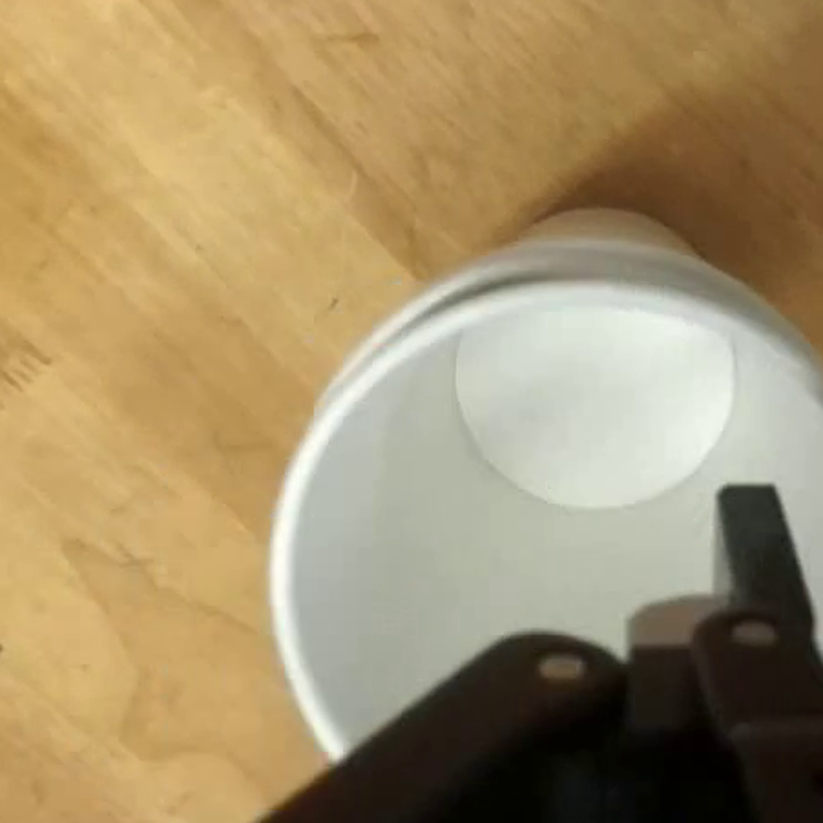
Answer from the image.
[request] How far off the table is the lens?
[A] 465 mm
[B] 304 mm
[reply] B
